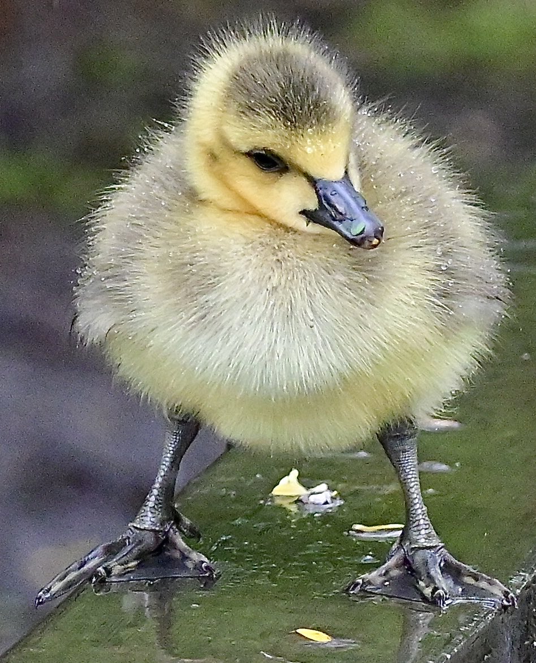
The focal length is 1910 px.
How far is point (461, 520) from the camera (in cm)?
57.0
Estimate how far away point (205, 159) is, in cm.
50.4
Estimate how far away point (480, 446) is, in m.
0.62
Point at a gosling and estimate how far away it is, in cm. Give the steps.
Location: (290, 288)
Edge pixels: (270, 26), (350, 590)
Apparent span = √((350 - 270)² + (590 - 26)²) = 570 px
Actual span ≈ 15.0 cm
Depth = focal length × actual span / apparent span = 1910 × 15.0 / 570 = 50.3 cm
